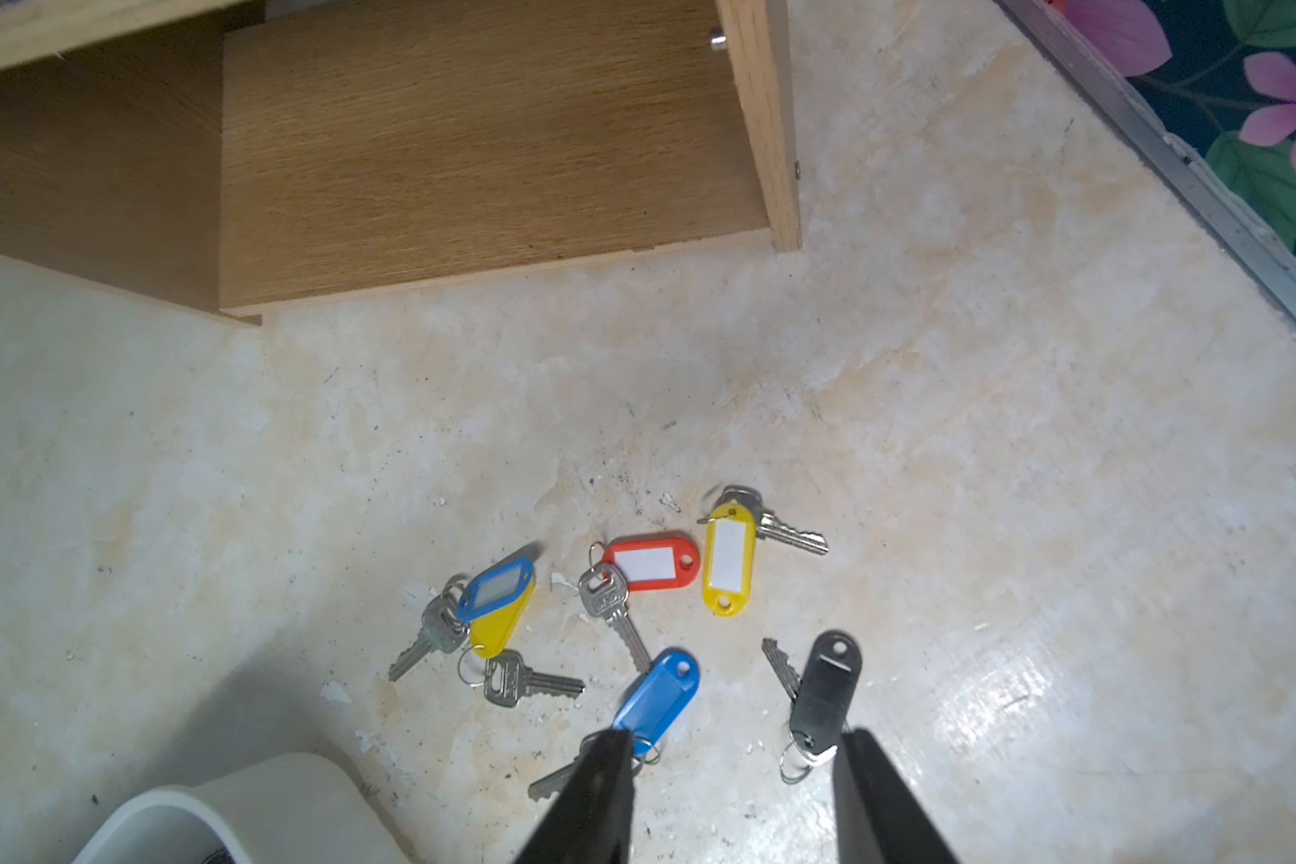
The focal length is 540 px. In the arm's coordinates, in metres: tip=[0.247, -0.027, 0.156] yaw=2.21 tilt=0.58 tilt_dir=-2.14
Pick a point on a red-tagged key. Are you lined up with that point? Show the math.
Red-tagged key: at (660, 561)
Going straight down, the gripper lands at: (789, 606)
Error right in the image ≈ -0.060 m
Error up in the image ≈ 0.018 m
Image right, in the arm's axes = (cos(yaw), sin(yaw)) = (cos(2.21), sin(2.21)) = (-0.597, 0.803)
Image up, in the arm's axes = (-sin(yaw), cos(yaw)) = (-0.803, -0.597)
Move = error right × image right + error up × image up = -0.060 × (-0.597, 0.803) + 0.018 × (-0.803, -0.597) = (0.021, -0.059) m
Target = tip + move = (0.247, -0.027) + (0.021, -0.059) = (0.268, -0.086) m
Distance to move = √(0.021² + (-0.059)²) = 0.063 m
Lined up (within 0.02 m)? 0.063 ≥ 0.02, so no
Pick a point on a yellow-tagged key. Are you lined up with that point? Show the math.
Yellow-tagged key: at (729, 528)
Going straight down, the gripper lands at: (789, 606)
Error right in the image ≈ -0.027 m
Error up in the image ≈ 0.032 m
Image right, in the arm's axes = (cos(yaw), sin(yaw)) = (cos(2.21), sin(2.21)) = (-0.597, 0.803)
Image up, in the arm's axes = (-sin(yaw), cos(yaw)) = (-0.803, -0.597)
Move = error right × image right + error up × image up = -0.027 × (-0.597, 0.803) + 0.032 × (-0.803, -0.597) = (-0.010, -0.041) m
Target = tip + move = (0.247, -0.027) + (-0.010, -0.041) = (0.237, -0.068) m
Distance to move = √((-0.010)² + (-0.041)²) = 0.042 m
Lined up (within 0.02 m)? 0.042 ≥ 0.02, so no
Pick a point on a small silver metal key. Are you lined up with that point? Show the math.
Small silver metal key: at (512, 680)
Going straight down, the gripper lands at: (789, 606)
Error right in the image ≈ -0.138 m
Error up in the image ≈ -0.041 m
Image right, in the arm's axes = (cos(yaw), sin(yaw)) = (cos(2.21), sin(2.21)) = (-0.597, 0.803)
Image up, in the arm's axes = (-sin(yaw), cos(yaw)) = (-0.803, -0.597)
Move = error right × image right + error up × image up = -0.138 × (-0.597, 0.803) + (-0.041) × (-0.803, -0.597) = (0.115, -0.086) m
Target = tip + move = (0.247, -0.027) + (0.115, -0.086) = (0.362, -0.113) m
Distance to move = √(0.115² + (-0.086)²) = 0.144 m
Lined up (within 0.02 m)? 0.144 ≥ 0.02, so no
